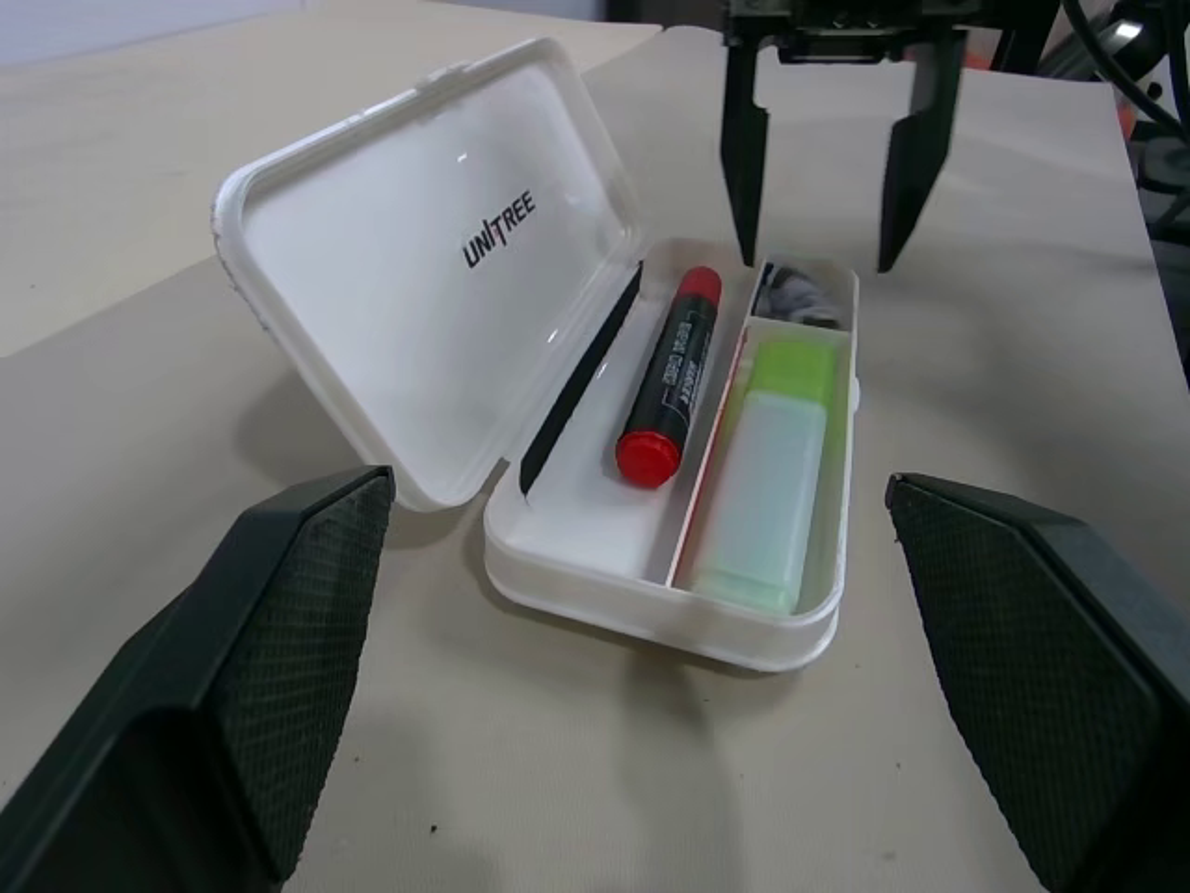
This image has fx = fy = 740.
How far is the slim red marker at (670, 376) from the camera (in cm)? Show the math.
True size: about 1.8 cm
Opposite edges: (647, 369), (700, 386)
Size in pixels = sqrt((700 - 647)^2 + (386 - 369)^2) = 56 px
Distance = focal length * true size / size in pixels = 740 * 1.8 / 56 = 23.8 cm
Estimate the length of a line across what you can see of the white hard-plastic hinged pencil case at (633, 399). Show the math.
True size: about 15.6 cm
Opposite edges: (299, 141), (844, 562)
Size in pixels = sqrt((844 - 299)^2 + (562 - 141)^2) = 689 px
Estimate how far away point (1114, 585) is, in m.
0.067
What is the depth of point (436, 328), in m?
0.193
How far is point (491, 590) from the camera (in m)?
0.186
